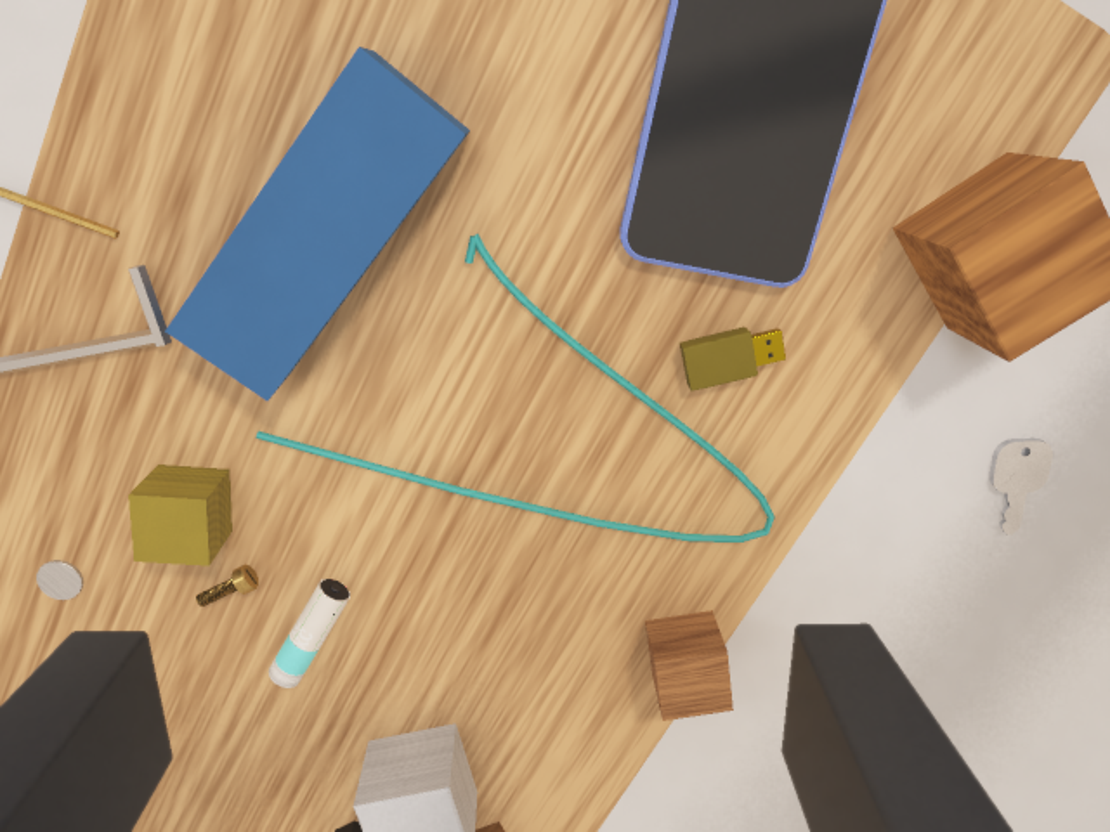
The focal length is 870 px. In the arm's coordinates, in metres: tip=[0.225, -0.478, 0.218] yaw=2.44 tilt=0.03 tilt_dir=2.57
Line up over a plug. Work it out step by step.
Plug: pixel (729, 356)
Going straight down, the gripper lands at: (504, 296)
Error right in the picture: about 0.085 m
Error up in the picture: about -0.023 m
Picture right, in the arm's axes = (cos(yaw), sin(yaw)) = (cos(2.44), sin(2.44)) = (-0.764, 0.645)
Picture up, in the arm's axes = (-sin(yaw), cos(yaw)) = (-0.645, -0.764)
Move = error right * picture right + error up * picture up = 0.085 * (-0.764, 0.645) + (-0.023) * (-0.645, -0.764) = (-0.050, 0.072) m
Goal = tip + move = (0.225, -0.478) + (-0.050, 0.072) = (0.175, -0.406) m
Distance to move = sqrt((-0.050)^2 + 0.072^2) = 0.088 m
Lined up before moving (within 0.02 m)? 0.088 >= 0.02, so no
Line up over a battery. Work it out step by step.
Battery: pixel (309, 633)
Going straight down, the gripper lands at: (504, 296)
Error right in the picture: about -0.085 m
Error up in the picture: about -0.138 m
Picture right, in the arm's axes = (cos(yaw), sin(yaw)) = (cos(2.44), sin(2.44)) = (-0.764, 0.645)
Picture up, in the arm's axes = (-sin(yaw), cos(yaw)) = (-0.645, -0.764)
Move = error right * picture right + error up * picture up = -0.085 * (-0.764, 0.645) + (-0.138) * (-0.645, -0.764) = (0.154, 0.051) m
Goal = tip + move = (0.225, -0.478) + (0.154, 0.051) = (0.379, -0.427) m
Distance to move = sqrt(0.154^2 + 0.051^2) = 0.162 m
Lined up before moving (within 0.02 m)? 0.162 >= 0.02, so no
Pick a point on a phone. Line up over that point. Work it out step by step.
Phone: pixel (746, 134)
Going straight down, the gripper lands at: (504, 296)
Error right in the picture: about 0.087 m
Error up in the picture: about 0.059 m
Picture right, in the arm's axes = (cos(yaw), sin(yaw)) = (cos(2.44), sin(2.44)) = (-0.764, 0.645)
Picture up, in the arm's axes = (-sin(yaw), cos(yaw)) = (-0.645, -0.764)
Move = error right * picture right + error up * picture up = 0.087 * (-0.764, 0.645) + 0.059 * (-0.645, -0.764) = (-0.105, 0.011) m
Goal = tip + move = (0.225, -0.478) + (-0.105, 0.011) = (0.120, -0.467) m
Distance to move = sqrt((-0.105)^2 + 0.011^2) = 0.106 m
Lined up before moving (within 0.02 m)? 0.106 >= 0.02, so no
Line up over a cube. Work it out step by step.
Cube: pixel (1013, 252)
Going straight down, the gripper lands at: (504, 296)
Error right in the picture: about 0.167 m
Error up in the picture: about 0.023 m
Picture right, in the arm's axes = (cos(yaw), sin(yaw)) = (cos(2.44), sin(2.44)) = (-0.764, 0.645)
Picture up, in the arm's axes = (-sin(yaw), cos(yaw)) = (-0.645, -0.764)
Move = error right * picture right + error up * picture up = 0.167 * (-0.764, 0.645) + 0.023 * (-0.645, -0.764) = (-0.142, 0.090) m
Goal = tip + move = (0.225, -0.478) + (-0.142, 0.090) = (0.083, -0.388) m
Distance to move = sqrt((-0.142)^2 + 0.090^2) = 0.168 m
Lined up before moving (within 0.02 m)? 0.168 >= 0.02, so no
